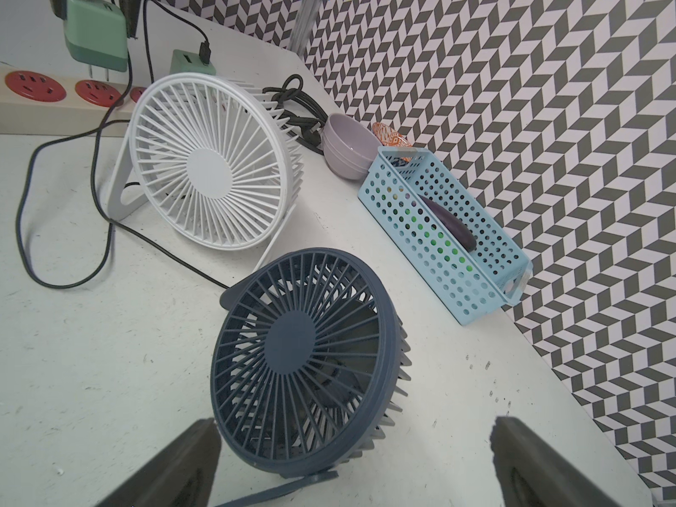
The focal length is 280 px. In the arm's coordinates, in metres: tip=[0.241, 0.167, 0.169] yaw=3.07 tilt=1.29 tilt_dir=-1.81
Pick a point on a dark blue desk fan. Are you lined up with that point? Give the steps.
Dark blue desk fan: pixel (299, 338)
Going straight down, the gripper lands at: (229, 493)
Error right in the picture ~ 0.001 m
Error up in the picture ~ 0.059 m
Picture right, in the arm's axes = (cos(yaw), sin(yaw)) = (cos(3.07), sin(3.07)) = (-0.997, 0.072)
Picture up, in the arm's axes = (-sin(yaw), cos(yaw)) = (-0.072, -0.997)
Move = error right * picture right + error up * picture up = 0.001 * (-0.997, 0.072) + 0.059 * (-0.072, -0.997) = (-0.005, -0.059) m
Goal = tip + move = (0.241, 0.167) + (-0.005, -0.059) = (0.236, 0.108) m
Length of the move = sqrt((-0.005)**2 + (-0.059)**2) = 0.059 m
Lined up (within 0.02 m)? 0.059 >= 0.02, so no
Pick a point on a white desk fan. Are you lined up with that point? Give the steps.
White desk fan: pixel (206, 162)
Going straight down, the gripper lands at: (229, 493)
Error right in the picture ~ -0.092 m
Error up in the picture ~ 0.181 m
Picture right, in the arm's axes = (cos(yaw), sin(yaw)) = (cos(3.07), sin(3.07)) = (-0.997, 0.072)
Picture up, in the arm's axes = (-sin(yaw), cos(yaw)) = (-0.072, -0.997)
Move = error right * picture right + error up * picture up = -0.092 * (-0.997, 0.072) + 0.181 * (-0.072, -0.997) = (0.079, -0.187) m
Goal = tip + move = (0.241, 0.167) + (0.079, -0.187) = (0.320, -0.020) m
Length of the move = sqrt(0.079**2 + (-0.187)**2) = 0.203 m
Lined up (within 0.02 m)? 0.203 >= 0.02, so no
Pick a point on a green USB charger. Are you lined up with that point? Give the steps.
Green USB charger: pixel (95, 32)
Going straight down, the gripper lands at: (229, 493)
Error right in the picture ~ -0.220 m
Error up in the picture ~ 0.279 m
Picture right, in the arm's axes = (cos(yaw), sin(yaw)) = (cos(3.07), sin(3.07)) = (-0.997, 0.072)
Picture up, in the arm's axes = (-sin(yaw), cos(yaw)) = (-0.072, -0.997)
Move = error right * picture right + error up * picture up = -0.220 * (-0.997, 0.072) + 0.279 * (-0.072, -0.997) = (0.199, -0.294) m
Goal = tip + move = (0.241, 0.167) + (0.199, -0.294) = (0.440, -0.127) m
Length of the move = sqrt(0.199**2 + (-0.294)**2) = 0.355 m
Lined up (within 0.02 m)? 0.355 >= 0.02, so no
